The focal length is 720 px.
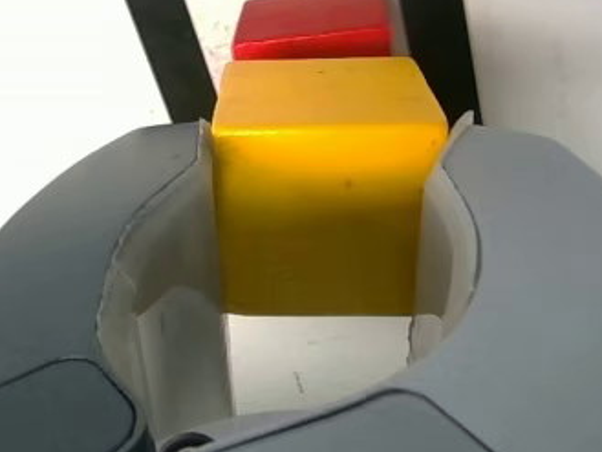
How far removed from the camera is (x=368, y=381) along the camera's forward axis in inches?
11.79

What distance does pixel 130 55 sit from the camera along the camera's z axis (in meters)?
0.223

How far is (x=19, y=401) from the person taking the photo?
7.0 cm

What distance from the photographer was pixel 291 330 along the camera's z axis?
11.24 inches

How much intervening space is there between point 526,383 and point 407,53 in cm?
16.8

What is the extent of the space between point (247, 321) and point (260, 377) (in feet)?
0.100

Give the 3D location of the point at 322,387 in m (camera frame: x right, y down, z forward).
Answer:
(0.008, 0.067, 0.302)

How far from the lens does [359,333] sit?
11.23 inches

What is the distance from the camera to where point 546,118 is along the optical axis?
23.3 centimetres

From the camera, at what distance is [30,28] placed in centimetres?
21.8

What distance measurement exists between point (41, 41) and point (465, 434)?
0.200 metres

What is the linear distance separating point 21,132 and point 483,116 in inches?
6.10

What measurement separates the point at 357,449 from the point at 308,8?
0.501ft

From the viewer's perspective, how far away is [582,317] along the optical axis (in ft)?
0.247

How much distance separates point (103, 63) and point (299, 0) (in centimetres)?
6.8

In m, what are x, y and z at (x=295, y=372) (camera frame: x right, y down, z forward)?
(-0.003, 0.060, 0.298)

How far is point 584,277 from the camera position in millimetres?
80

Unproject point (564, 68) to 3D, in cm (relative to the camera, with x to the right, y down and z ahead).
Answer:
(7.9, -4.8, 22.4)
